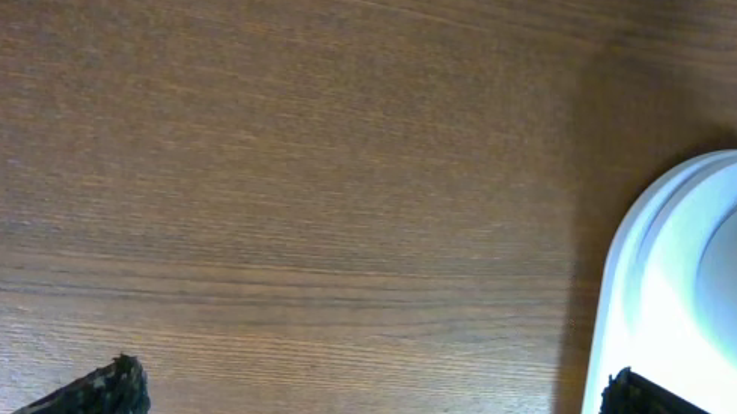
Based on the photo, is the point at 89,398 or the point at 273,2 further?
the point at 273,2

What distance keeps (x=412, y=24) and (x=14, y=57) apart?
19.1 centimetres

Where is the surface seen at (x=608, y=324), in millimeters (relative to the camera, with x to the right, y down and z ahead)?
(131, 64, 260)

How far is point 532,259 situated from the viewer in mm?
273

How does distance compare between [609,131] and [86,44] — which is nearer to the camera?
[86,44]

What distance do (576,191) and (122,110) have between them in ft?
0.79

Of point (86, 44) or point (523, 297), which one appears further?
point (523, 297)

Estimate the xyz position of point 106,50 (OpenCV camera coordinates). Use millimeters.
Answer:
(-125, -75, 238)

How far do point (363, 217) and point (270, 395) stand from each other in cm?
10.7

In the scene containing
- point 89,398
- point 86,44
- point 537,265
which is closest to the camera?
point 89,398

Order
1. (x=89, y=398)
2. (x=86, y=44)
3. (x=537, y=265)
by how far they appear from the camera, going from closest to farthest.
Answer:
(x=89, y=398) → (x=86, y=44) → (x=537, y=265)

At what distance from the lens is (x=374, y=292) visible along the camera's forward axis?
0.861ft

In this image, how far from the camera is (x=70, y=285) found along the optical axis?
0.796 feet

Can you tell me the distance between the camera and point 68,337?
0.800 feet

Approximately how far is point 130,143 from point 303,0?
11.1 cm

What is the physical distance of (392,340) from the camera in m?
0.27

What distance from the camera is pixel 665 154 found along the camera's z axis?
0.916ft

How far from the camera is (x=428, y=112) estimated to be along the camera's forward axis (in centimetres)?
26.0

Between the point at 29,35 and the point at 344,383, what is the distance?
0.23 m

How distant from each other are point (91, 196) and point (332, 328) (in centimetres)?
13.7

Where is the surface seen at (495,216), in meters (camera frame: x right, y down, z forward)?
(0.070, 0.005, 0.268)

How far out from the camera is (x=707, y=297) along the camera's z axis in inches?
8.94

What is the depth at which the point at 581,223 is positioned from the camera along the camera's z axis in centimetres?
27.5
